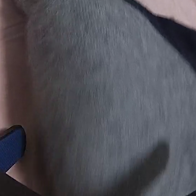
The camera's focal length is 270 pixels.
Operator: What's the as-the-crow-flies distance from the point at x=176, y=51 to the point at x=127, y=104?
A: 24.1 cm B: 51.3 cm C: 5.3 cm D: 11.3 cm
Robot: D
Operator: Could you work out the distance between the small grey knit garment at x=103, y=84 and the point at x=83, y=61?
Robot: 1.5 cm.
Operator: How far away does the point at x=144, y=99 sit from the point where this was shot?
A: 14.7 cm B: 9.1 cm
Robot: A
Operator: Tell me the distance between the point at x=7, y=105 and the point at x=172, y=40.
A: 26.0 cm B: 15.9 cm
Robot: B
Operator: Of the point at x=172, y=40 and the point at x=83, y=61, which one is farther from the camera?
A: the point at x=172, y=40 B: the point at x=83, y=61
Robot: A
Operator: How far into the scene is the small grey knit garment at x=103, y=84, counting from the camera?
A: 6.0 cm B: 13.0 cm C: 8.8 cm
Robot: B
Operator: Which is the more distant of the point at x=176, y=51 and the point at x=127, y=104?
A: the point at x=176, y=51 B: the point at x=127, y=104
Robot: A
